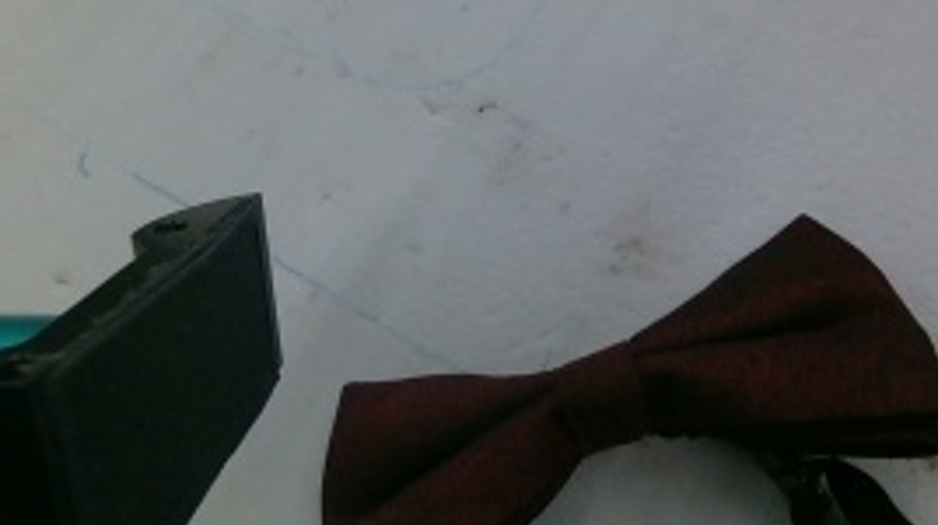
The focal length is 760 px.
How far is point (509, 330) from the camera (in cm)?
17.1
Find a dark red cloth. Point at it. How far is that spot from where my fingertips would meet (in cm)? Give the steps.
Where the fingertips would meet: pixel (625, 228), depth ≈ 11.2 cm
Dark red cloth: pixel (785, 365), depth ≈ 13.4 cm
Ahead = object depth - fingertip depth = 13.4 - 11.2 = 2.2 cm
Right of the fingertips ≈ 3.1 cm
Down from the fingertips ≈ 2.6 cm
Straight-line distance = sqrt(ahead^2 + right^2 + down^2) = sqrt(2.2^2 + 3.1^2 + 2.6^2) = 4.6 cm
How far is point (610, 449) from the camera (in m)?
0.15
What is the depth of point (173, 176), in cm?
20.1
